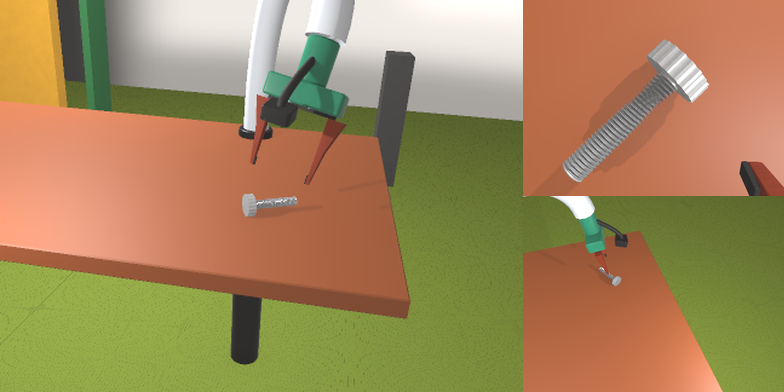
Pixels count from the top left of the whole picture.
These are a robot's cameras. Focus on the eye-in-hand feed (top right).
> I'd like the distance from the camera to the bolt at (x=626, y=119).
~6.0 inches.
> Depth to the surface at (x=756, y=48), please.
~7.4 inches.
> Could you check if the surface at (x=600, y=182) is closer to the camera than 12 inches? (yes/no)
Yes.
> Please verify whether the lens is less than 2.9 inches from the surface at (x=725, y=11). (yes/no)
No.
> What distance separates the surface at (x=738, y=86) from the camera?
~7.5 inches.
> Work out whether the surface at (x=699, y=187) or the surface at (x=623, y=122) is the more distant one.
The surface at (x=699, y=187).
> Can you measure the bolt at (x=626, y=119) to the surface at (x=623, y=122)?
~0.1 inches.
